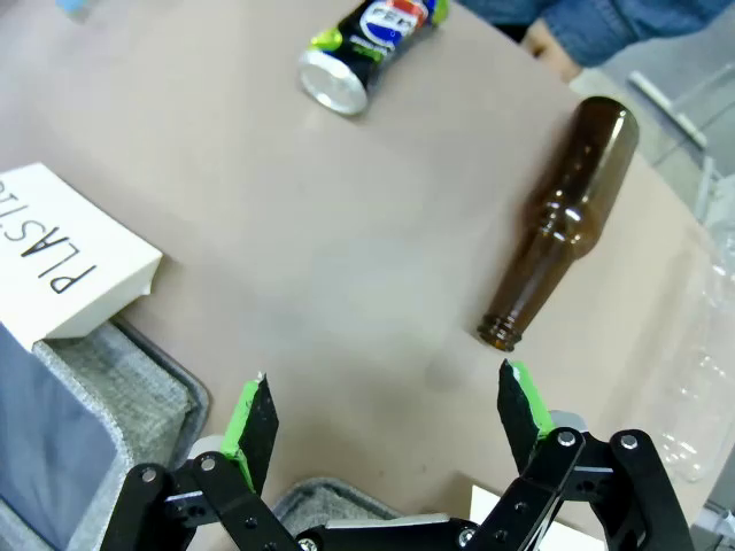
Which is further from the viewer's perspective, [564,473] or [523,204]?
[523,204]

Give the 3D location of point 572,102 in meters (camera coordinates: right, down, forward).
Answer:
(0.155, -0.140, 0.278)

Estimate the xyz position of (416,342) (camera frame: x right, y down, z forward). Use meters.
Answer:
(0.026, 0.035, 0.244)

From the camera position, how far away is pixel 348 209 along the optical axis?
24.6cm

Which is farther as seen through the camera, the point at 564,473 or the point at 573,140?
the point at 573,140

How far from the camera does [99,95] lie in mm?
229

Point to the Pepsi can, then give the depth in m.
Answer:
(368, 47), 0.230 m

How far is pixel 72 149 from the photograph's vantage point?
224 millimetres

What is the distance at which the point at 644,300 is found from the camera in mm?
270

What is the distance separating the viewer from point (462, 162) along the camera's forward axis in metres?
0.26

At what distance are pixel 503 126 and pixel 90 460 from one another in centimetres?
35.7

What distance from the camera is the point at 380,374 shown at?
240 millimetres

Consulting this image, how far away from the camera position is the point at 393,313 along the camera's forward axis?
244 millimetres

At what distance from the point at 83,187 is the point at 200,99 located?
98mm

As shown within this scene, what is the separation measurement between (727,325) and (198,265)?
44.0 cm

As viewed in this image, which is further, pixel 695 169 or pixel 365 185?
pixel 695 169

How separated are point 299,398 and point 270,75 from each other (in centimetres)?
20.6

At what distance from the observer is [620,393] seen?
0.854 feet
